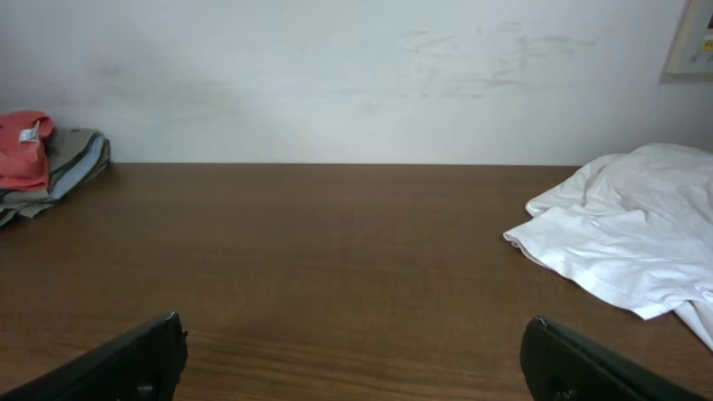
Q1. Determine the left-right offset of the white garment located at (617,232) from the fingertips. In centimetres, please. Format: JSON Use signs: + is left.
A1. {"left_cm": -29.4}

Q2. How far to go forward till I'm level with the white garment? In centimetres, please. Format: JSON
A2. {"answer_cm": 27.9}

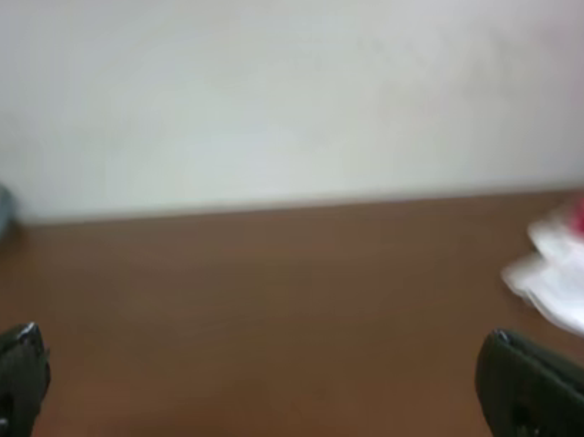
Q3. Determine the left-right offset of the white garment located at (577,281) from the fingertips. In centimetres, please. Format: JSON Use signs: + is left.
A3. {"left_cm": -25.1}

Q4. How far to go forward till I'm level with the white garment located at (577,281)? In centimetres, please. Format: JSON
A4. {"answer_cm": 23.0}

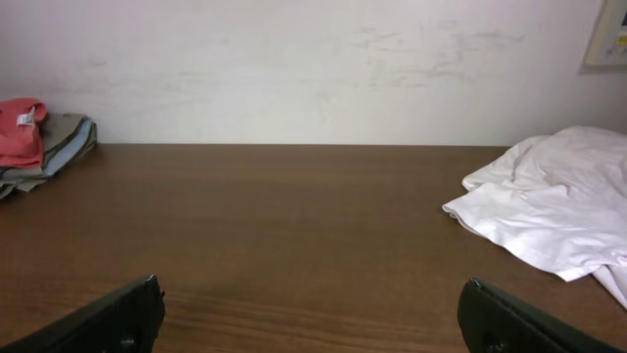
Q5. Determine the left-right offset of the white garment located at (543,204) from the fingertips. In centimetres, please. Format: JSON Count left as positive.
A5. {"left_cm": -29.4}

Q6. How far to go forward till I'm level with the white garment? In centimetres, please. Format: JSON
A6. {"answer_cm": 28.0}

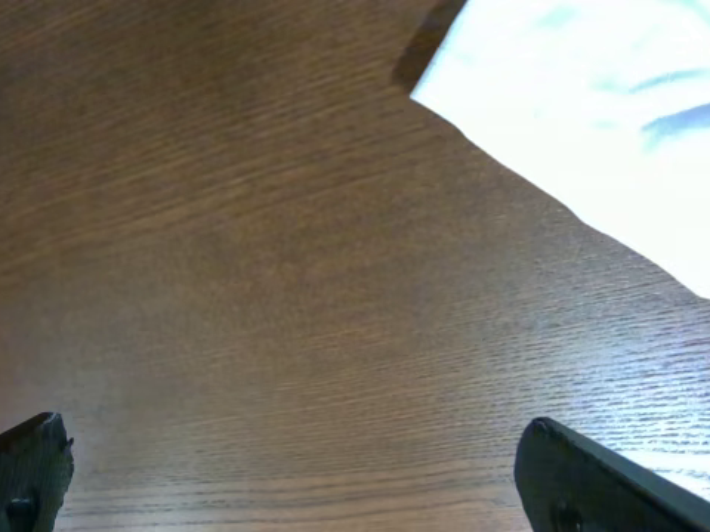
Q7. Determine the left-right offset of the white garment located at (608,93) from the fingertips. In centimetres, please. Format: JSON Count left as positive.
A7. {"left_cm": -11.3}

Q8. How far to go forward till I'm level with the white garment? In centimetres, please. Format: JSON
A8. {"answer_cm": 11.1}

